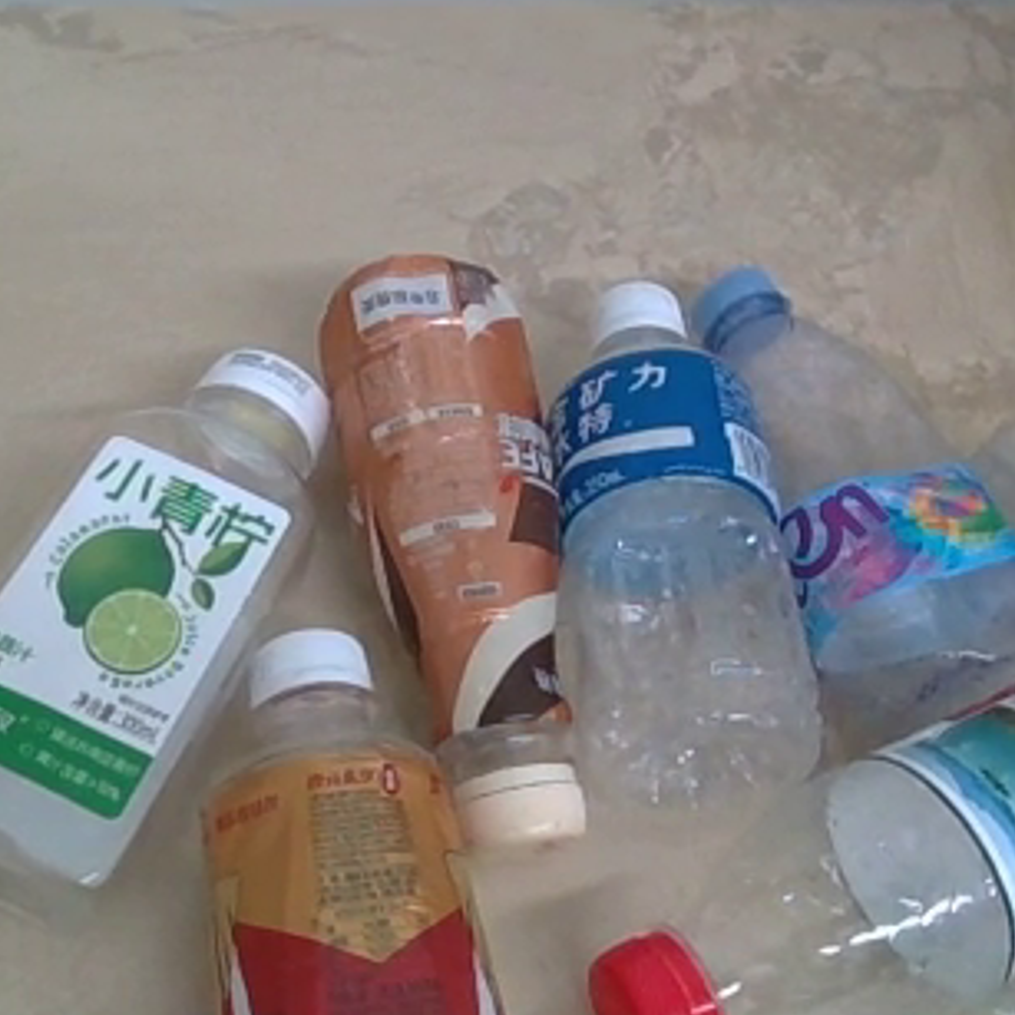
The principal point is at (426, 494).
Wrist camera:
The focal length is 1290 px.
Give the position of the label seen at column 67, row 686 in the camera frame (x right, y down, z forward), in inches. [-3.2, 1.7, 11.6]
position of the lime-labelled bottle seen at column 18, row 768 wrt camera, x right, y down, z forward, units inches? [-3.5, 2.4, 11.0]
